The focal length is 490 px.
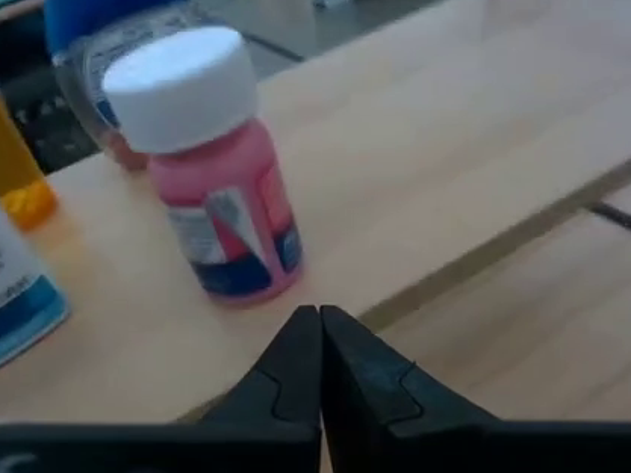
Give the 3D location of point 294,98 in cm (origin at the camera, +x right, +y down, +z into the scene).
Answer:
(-1.2, -7.4, 26.7)

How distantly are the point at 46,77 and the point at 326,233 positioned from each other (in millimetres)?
2649

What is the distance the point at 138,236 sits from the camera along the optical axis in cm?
19.8

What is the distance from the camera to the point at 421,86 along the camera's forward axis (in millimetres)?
247

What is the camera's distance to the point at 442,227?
6.55 inches

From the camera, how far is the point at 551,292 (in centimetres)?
32.0

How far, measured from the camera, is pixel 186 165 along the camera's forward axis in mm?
122

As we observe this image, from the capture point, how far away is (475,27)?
289mm

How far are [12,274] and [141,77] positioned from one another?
8.1 centimetres

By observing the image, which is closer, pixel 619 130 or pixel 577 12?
pixel 619 130

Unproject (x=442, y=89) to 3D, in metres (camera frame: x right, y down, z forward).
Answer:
(0.060, -0.070, 0.239)

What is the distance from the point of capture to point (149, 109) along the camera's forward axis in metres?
0.112

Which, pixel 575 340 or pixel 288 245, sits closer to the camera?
pixel 288 245

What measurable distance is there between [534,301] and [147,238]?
0.794 feet

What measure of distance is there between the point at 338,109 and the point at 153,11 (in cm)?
9.6

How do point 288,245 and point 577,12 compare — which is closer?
point 288,245

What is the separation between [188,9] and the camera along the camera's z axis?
22.1 centimetres
